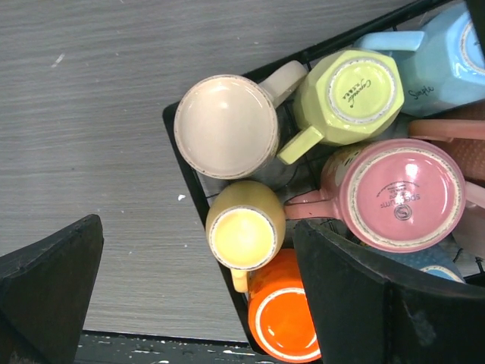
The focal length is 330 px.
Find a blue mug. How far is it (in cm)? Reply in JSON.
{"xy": [436, 53], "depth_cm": 23.8}
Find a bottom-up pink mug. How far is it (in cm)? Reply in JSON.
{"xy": [391, 191], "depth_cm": 24.2}
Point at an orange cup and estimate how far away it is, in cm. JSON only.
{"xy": [280, 321], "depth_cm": 29.9}
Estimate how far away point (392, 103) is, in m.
0.236
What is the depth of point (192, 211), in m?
0.416
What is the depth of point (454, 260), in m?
0.340
